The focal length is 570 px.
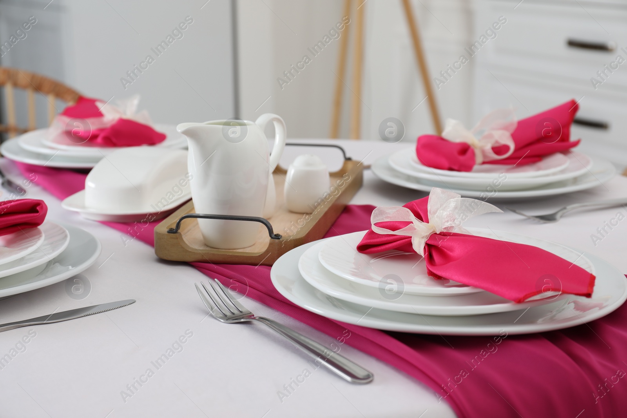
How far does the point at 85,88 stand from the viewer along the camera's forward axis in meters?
3.08

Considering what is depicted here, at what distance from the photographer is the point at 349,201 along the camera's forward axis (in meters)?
1.00

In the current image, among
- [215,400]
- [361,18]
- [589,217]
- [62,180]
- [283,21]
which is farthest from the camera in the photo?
[283,21]

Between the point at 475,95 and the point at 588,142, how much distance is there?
0.63 m

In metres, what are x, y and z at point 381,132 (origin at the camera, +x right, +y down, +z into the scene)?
(0.38, -0.43, 3.17)

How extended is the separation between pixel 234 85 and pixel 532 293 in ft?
9.36

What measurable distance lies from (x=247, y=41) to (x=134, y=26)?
1.92ft

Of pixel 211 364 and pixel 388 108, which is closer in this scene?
pixel 211 364

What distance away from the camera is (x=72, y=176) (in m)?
1.10

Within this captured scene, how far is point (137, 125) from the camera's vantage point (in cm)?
119

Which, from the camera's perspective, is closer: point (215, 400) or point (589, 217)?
point (215, 400)

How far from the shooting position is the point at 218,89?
315 centimetres

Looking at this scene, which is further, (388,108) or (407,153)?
(388,108)

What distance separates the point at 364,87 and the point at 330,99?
0.22 meters

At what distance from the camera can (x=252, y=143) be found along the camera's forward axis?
737 mm

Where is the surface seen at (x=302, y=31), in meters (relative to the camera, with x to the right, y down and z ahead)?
(-0.06, -0.99, 3.20)

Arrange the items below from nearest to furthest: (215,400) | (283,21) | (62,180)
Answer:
1. (215,400)
2. (62,180)
3. (283,21)

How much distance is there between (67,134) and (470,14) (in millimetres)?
2131

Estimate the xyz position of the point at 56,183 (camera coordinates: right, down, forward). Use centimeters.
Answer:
(-48, -5, 106)

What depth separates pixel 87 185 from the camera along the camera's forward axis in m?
0.91

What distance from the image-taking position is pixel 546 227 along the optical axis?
0.86m

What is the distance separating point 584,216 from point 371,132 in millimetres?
2615

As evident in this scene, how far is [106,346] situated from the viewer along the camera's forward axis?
0.53 meters
